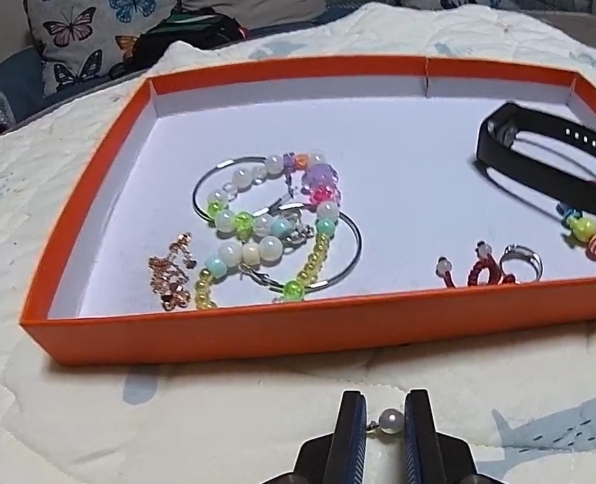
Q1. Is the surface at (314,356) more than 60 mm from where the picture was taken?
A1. yes

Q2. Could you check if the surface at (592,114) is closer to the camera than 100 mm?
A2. no

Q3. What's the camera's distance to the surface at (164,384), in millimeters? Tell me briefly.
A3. From the viewpoint of this photo, the surface at (164,384) is 137 mm away.

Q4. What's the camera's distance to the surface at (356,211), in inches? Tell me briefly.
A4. The surface at (356,211) sits 7 in from the camera.

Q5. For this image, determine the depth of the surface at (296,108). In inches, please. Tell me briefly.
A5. In this image, the depth of the surface at (296,108) is roughly 10 in.

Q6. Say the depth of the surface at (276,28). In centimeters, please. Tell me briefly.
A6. The z-distance from the camera to the surface at (276,28) is 152 cm.

